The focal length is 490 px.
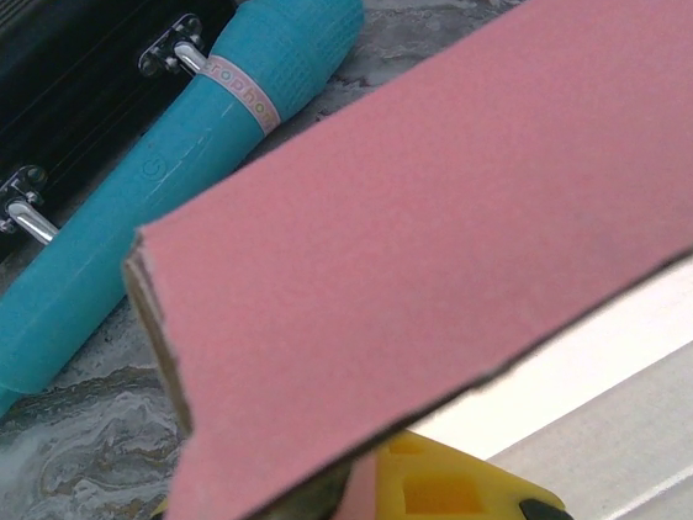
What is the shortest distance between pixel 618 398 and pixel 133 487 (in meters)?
0.157

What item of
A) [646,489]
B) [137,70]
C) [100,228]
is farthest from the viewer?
[137,70]

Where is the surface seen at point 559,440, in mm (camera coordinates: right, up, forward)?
(61, -52, 137)

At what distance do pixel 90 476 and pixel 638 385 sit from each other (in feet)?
0.593

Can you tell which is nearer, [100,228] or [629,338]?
[629,338]

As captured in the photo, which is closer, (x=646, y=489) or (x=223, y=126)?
(x=646, y=489)

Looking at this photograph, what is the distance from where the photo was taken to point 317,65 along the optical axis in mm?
194

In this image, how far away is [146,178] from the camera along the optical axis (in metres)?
0.176

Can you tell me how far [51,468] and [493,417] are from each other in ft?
0.509

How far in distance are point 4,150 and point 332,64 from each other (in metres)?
0.133

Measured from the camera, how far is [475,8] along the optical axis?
0.222 meters

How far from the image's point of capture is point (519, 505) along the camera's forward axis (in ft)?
0.197

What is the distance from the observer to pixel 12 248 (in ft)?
0.700

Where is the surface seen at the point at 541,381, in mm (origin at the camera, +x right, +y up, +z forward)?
(59, -37, 145)

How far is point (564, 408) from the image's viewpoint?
0.140m

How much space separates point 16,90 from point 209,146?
0.075m

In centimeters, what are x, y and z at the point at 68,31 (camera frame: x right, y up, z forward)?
(-10.6, 8.8, 18.6)

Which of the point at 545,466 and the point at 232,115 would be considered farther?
the point at 232,115

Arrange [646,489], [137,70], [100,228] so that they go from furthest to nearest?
[137,70] > [100,228] > [646,489]

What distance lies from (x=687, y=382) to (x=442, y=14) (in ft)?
0.597

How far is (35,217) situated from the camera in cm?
19.4

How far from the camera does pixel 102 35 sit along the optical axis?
195mm

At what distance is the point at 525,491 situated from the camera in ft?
0.210
